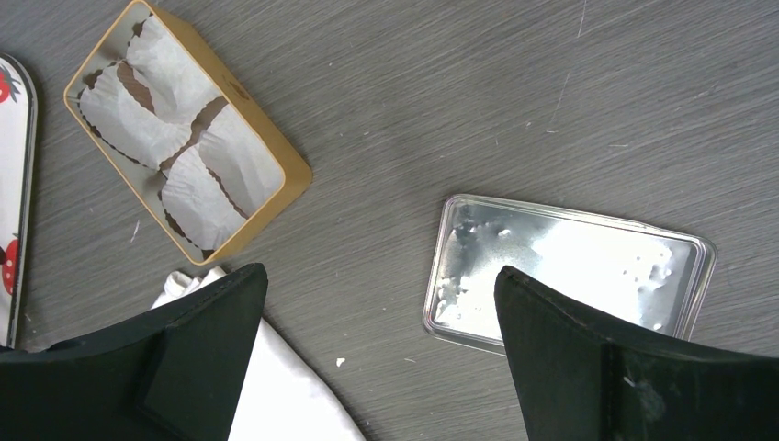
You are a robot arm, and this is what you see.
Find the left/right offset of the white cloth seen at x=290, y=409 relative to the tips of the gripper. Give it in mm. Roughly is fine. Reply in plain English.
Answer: The lateral move that lines the hand up with the white cloth is 82 millimeters left.
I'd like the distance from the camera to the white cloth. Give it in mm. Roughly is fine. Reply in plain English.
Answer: Seen from the camera, the white cloth lies at a depth of 358 millimeters.
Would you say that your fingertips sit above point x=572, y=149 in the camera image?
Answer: No.
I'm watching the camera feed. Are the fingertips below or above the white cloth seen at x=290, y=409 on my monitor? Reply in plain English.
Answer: The fingertips appear above the white cloth seen at x=290, y=409 in the photo.
